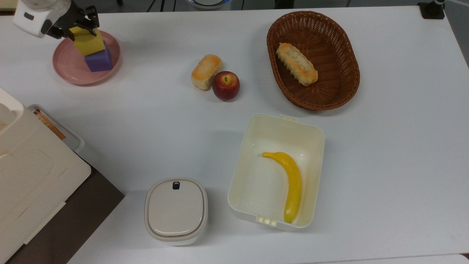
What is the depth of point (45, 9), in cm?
66.3
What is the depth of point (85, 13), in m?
0.789
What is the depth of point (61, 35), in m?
0.837
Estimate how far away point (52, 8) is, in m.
0.670
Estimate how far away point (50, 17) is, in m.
0.679
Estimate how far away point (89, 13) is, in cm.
79.2
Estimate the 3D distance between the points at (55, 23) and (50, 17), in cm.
6.4
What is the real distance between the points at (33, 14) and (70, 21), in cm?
8.8
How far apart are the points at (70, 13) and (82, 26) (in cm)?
8.4
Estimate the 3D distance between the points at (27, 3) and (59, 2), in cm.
5.8
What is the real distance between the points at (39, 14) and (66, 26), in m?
0.087
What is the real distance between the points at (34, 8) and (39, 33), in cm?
5.0
